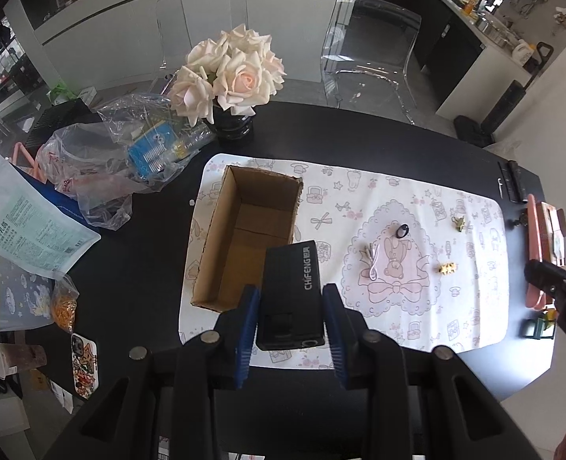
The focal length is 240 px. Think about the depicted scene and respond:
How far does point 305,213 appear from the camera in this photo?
17.86 inches

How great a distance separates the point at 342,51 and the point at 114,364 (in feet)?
4.80

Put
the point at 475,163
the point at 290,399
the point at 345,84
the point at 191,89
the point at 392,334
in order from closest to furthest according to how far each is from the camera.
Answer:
1. the point at 191,89
2. the point at 290,399
3. the point at 392,334
4. the point at 475,163
5. the point at 345,84

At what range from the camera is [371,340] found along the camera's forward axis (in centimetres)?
7.0

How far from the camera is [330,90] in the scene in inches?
36.68

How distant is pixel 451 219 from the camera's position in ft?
1.54

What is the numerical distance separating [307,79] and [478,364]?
185.5 centimetres

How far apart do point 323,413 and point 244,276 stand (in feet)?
0.99

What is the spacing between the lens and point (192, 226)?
1.433 ft

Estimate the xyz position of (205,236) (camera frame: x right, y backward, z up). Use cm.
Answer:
(-14.4, -43.5, -1.2)

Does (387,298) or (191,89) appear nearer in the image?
(191,89)

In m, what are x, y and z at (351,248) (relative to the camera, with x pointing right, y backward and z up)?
(0.126, -0.438, -0.035)

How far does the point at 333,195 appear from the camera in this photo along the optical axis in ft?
1.53

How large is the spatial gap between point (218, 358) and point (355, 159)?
19.62 inches

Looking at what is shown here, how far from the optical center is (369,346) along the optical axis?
68mm

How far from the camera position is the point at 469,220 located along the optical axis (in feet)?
1.55

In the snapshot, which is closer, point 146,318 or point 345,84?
point 146,318
